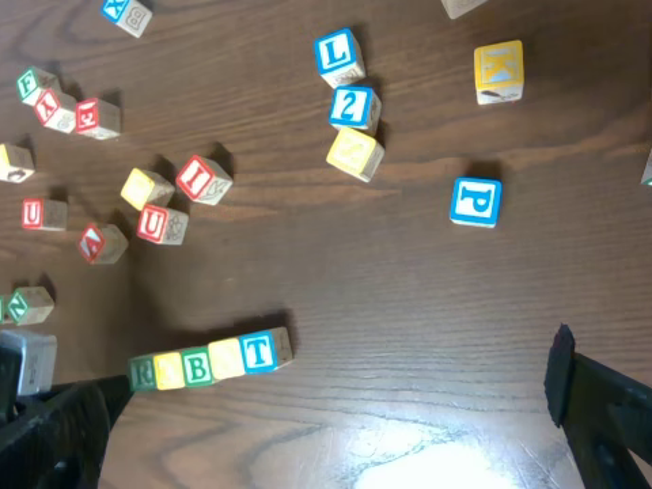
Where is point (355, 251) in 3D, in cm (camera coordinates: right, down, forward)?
(2.3, 0.6, 35.6)

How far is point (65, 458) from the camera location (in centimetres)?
7.9

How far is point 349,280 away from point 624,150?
0.21m

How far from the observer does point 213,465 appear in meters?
0.39

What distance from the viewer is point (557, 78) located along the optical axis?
1.017 feet

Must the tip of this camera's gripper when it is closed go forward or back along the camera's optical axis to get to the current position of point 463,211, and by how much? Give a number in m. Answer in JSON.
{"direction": "forward", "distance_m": 0.204}

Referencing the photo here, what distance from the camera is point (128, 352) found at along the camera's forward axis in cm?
43.4

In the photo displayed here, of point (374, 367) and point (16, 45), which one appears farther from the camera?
point (16, 45)

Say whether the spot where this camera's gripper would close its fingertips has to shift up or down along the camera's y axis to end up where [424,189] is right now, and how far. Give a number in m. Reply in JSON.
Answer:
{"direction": "up", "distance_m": 0.077}

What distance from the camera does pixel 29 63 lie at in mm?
507

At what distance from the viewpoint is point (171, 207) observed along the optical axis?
0.42m

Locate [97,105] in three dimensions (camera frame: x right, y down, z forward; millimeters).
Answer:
(-225, -137, 425)

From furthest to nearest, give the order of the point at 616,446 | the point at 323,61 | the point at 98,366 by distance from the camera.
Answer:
the point at 98,366
the point at 323,61
the point at 616,446

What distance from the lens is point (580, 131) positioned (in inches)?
11.96

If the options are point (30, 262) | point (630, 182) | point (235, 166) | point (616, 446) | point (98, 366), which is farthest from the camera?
point (30, 262)

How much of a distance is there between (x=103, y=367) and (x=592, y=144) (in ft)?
1.56

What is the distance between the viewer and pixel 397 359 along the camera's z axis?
0.34m

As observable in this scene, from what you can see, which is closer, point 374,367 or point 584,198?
point 584,198

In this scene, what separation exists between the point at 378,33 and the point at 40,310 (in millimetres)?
435

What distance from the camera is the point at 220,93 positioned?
0.41 meters

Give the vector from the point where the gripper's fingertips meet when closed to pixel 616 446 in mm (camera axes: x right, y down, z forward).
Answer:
(53, 1, -17)

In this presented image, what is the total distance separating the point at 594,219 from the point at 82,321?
0.48 metres

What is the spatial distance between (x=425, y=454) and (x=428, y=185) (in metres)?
0.20

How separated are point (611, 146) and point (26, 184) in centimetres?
57.5

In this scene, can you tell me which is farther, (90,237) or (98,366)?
(98,366)

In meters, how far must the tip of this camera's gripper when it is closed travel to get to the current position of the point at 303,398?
0.29

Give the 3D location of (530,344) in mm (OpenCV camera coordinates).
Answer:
(142, 69, 308)
